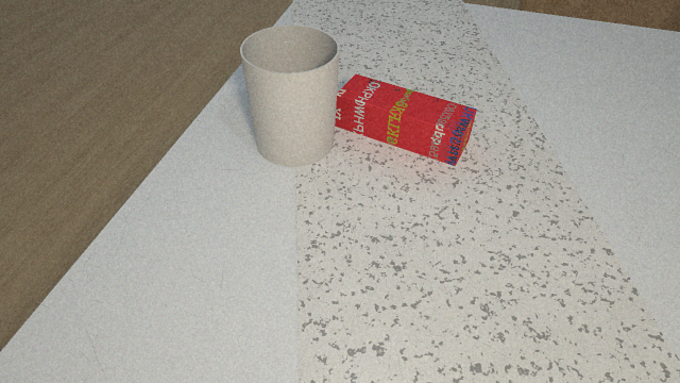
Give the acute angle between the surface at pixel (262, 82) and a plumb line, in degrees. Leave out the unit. 2
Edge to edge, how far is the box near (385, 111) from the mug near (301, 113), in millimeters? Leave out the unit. 7
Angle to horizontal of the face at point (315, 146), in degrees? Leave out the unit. 87
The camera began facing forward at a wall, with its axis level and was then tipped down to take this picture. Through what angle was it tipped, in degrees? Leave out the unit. 44
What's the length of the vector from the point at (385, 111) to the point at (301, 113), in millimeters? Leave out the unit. 88
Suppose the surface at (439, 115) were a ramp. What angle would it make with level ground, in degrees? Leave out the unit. 0
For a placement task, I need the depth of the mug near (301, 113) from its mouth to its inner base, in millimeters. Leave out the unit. 93
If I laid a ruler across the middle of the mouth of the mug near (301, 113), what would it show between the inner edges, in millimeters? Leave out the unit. 79
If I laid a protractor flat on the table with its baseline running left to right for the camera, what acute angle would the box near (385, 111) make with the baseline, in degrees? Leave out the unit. 27
